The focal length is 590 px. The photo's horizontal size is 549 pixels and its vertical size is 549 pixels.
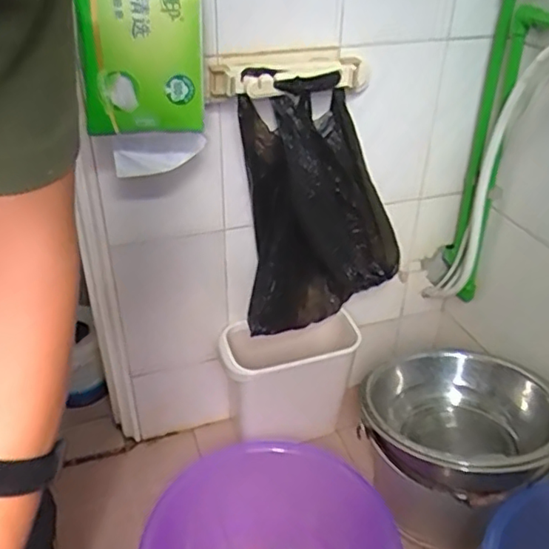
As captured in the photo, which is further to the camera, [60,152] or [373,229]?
[373,229]

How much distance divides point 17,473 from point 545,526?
99.7 centimetres

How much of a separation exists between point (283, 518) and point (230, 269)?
0.48m

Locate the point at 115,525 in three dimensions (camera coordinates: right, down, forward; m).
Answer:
(-0.303, 0.480, 1.123)

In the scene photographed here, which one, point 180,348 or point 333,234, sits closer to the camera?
point 333,234

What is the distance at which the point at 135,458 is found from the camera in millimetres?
1241

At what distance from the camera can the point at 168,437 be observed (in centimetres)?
128.7

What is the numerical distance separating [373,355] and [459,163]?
48.4cm

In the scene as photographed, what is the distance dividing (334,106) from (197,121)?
250mm

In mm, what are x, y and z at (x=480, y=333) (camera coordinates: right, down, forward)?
(438, 125, 1251)

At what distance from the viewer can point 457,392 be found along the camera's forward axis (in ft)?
3.63

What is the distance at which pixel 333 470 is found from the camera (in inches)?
42.88

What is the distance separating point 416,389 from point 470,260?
280 mm

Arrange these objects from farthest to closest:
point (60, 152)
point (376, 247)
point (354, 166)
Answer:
point (376, 247), point (354, 166), point (60, 152)

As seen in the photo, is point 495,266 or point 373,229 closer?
point 373,229

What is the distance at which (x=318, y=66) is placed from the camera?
3.014 feet

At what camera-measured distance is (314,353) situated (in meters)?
1.16

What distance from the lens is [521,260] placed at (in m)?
1.10

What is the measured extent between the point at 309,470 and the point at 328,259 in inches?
15.93

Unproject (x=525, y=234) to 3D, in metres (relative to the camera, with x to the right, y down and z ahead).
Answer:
(0.452, -0.072, 1.057)

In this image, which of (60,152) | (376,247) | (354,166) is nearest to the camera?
(60,152)

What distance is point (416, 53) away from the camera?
102.0 cm

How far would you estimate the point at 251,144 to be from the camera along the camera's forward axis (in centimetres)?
93.1
